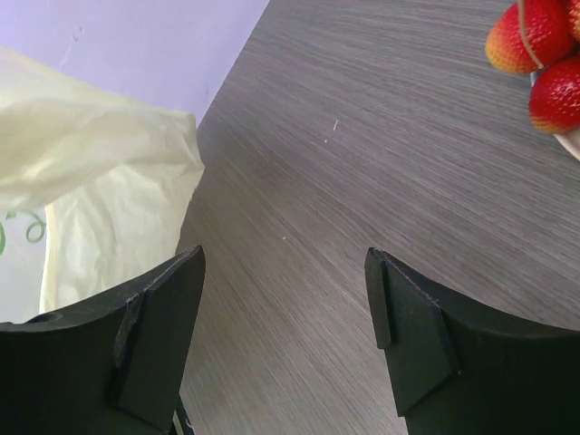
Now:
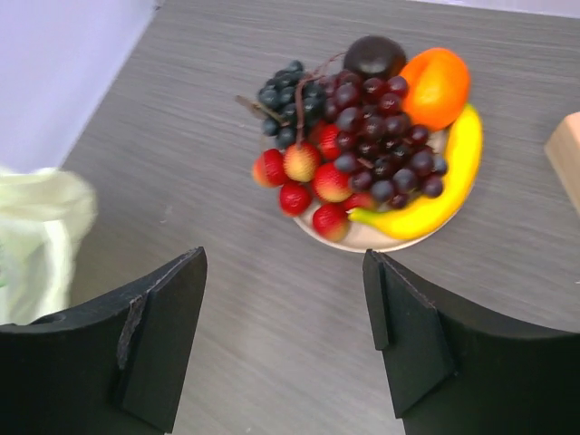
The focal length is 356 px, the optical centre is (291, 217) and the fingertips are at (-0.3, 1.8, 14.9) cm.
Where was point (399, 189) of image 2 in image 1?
out of view
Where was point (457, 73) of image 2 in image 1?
out of view
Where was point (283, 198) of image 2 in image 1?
[545, 91]
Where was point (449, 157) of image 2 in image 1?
out of view
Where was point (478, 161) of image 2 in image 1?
out of view
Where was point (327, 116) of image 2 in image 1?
out of view
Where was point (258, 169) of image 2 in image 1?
[503, 34]
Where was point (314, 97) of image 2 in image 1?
out of view
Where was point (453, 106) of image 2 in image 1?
out of view
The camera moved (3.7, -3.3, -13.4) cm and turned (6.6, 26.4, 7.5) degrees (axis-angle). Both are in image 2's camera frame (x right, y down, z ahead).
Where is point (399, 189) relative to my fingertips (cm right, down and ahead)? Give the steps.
Same point in image 1: out of view, so can't triangulate
Estimated depth ≈ 30.0 cm
Right of the camera = (x - centre x) · depth / focal length = (399 - 291) · 30.0 / 356 = 9.1 cm
Down from the camera = (y - centre y) · depth / focal length = (189 - 217) · 30.0 / 356 = -2.4 cm
From the fingertips = (right, down, depth) - fingertips = (9.1, -2.4, 30.0) - (-0.3, 1.8, 14.9) = (9.4, -4.2, 15.1) cm
Would closing now pinch that exact spot? no
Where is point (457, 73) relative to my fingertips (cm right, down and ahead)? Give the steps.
Same point in image 1: out of view, so can't triangulate
Estimated depth ≈ 31.2 cm
Right of the camera ≈ 14.7 cm
Down from the camera ≈ -12.7 cm
From the fingertips = (right, down, depth) - fingertips = (14.7, -12.7, 31.2) - (-0.3, 1.8, 14.9) = (15.0, -14.5, 16.3) cm
Would closing now pinch that exact spot? no
